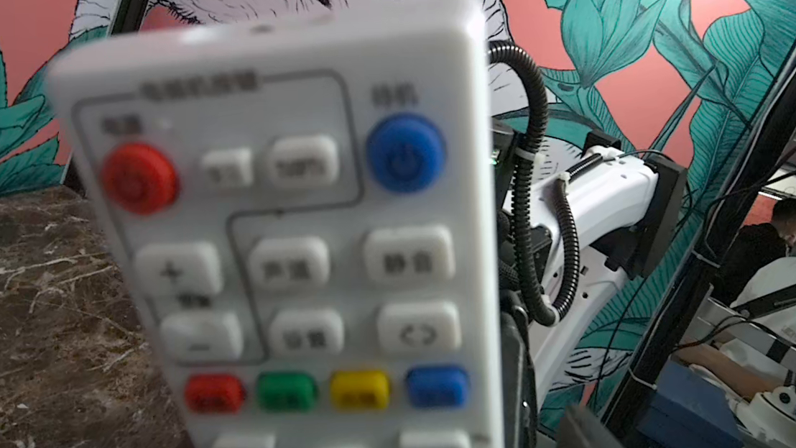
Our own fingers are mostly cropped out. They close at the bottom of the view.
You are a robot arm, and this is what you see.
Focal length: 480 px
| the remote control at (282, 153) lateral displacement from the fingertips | Left: 1.1 centimetres. |
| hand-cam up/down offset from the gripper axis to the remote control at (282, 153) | Up: 6.4 centimetres. |
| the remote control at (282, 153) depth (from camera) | 5.4 centimetres. |
